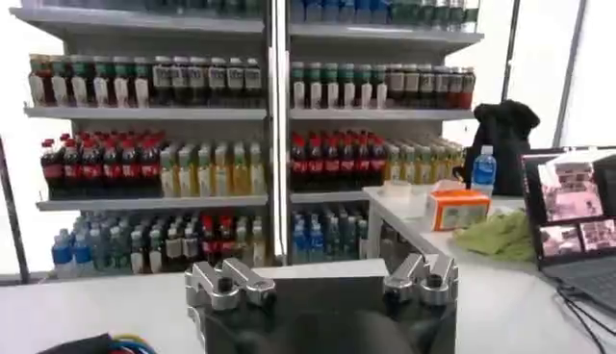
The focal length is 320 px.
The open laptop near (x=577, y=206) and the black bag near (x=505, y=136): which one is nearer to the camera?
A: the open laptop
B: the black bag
A
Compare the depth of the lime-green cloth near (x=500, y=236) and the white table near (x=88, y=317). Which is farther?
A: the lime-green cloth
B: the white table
A
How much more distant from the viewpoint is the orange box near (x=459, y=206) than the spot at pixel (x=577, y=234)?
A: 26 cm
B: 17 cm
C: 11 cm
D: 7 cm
B
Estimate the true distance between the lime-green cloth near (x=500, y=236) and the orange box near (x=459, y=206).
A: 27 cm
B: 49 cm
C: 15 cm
C
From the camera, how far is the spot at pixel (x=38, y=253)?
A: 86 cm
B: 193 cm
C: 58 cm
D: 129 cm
B
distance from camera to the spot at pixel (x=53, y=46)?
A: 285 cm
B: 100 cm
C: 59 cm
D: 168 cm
D
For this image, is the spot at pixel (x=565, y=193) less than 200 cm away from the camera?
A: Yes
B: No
A
